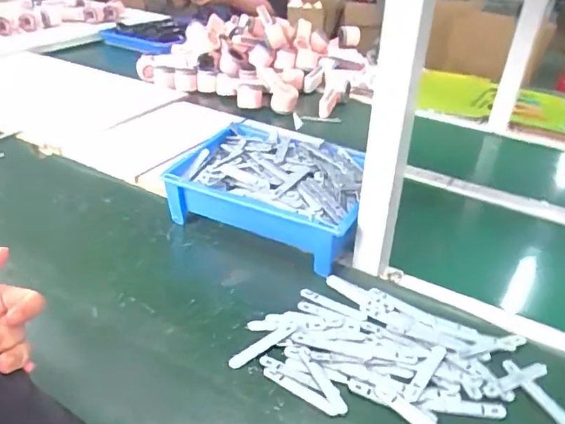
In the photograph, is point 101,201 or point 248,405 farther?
point 101,201

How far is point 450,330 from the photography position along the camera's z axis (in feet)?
2.039

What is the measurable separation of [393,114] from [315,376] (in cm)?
31.5

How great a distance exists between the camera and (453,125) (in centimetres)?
120.9

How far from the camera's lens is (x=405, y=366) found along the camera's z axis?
571 mm

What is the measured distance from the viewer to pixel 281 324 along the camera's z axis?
623mm

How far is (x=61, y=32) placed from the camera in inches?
76.44

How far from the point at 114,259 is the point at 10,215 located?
0.229 metres

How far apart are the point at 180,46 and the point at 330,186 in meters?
1.059

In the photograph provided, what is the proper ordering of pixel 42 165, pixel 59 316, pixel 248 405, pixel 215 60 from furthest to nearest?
pixel 215 60, pixel 42 165, pixel 59 316, pixel 248 405

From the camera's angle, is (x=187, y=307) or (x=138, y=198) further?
(x=138, y=198)

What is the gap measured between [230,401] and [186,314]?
0.156m

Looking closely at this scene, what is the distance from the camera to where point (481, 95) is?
4.632 feet

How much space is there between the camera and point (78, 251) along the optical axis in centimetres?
77.5

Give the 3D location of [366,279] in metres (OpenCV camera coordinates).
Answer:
(0.116, 0.094, 0.707)

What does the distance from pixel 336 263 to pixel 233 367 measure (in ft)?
0.761

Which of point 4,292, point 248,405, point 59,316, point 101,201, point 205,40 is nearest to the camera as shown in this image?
point 4,292

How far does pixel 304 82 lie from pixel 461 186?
60.0 centimetres

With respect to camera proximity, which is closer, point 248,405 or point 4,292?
point 4,292

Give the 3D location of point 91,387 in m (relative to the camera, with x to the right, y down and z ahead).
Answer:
(-0.209, 0.192, 0.542)

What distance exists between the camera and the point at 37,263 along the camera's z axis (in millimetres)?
743

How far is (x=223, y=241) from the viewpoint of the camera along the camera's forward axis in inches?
31.43

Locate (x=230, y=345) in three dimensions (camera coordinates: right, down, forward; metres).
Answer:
(-0.062, 0.159, 0.600)
